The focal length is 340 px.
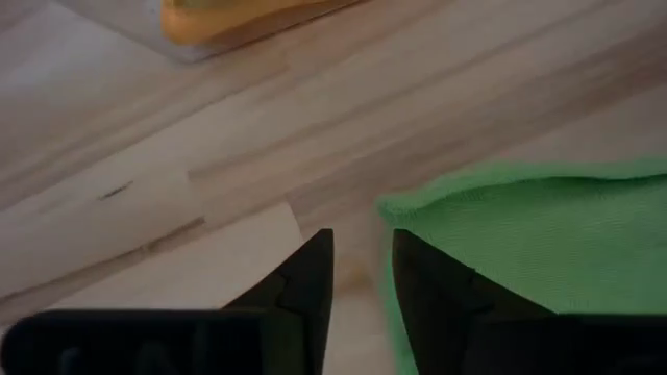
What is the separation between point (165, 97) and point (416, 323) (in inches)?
7.78

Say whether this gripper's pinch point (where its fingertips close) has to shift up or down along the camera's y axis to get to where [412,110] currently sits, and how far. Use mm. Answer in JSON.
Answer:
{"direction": "up", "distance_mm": 63}

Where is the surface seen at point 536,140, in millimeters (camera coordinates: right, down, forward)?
(105, -27, 176)

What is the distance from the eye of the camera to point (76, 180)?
0.21 m

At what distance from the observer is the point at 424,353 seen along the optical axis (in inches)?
3.11

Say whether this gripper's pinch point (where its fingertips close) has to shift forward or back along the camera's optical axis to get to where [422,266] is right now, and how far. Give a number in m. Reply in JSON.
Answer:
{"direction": "back", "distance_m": 0.032}

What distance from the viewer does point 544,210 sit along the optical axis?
0.17 meters

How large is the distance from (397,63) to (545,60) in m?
0.08

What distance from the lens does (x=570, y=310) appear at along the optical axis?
16.6cm

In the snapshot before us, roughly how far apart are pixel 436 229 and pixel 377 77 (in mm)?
90

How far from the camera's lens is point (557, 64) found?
0.18 m

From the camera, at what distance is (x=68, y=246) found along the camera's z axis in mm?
211

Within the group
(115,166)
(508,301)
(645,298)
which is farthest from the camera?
(115,166)

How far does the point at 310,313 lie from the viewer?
0.207 feet

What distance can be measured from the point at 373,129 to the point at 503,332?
150 mm

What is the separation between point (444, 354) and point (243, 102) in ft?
0.57

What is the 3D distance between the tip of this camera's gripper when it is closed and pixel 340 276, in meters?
0.08

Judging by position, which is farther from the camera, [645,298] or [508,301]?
[645,298]

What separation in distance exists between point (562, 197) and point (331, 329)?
0.456ft

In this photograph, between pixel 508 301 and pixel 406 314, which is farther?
pixel 406 314

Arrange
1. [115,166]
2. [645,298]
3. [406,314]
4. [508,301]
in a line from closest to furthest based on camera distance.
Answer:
[508,301], [406,314], [645,298], [115,166]

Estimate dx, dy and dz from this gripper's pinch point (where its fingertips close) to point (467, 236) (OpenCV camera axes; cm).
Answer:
(5.8, 0.5, 6.6)

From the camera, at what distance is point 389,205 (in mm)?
183

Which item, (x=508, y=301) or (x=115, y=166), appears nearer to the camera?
(x=508, y=301)

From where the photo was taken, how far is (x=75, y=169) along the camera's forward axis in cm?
21.3

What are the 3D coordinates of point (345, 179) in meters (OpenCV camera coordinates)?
(0.005, -0.006, 0.189)

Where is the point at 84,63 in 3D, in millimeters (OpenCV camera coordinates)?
(-162, -82, 215)
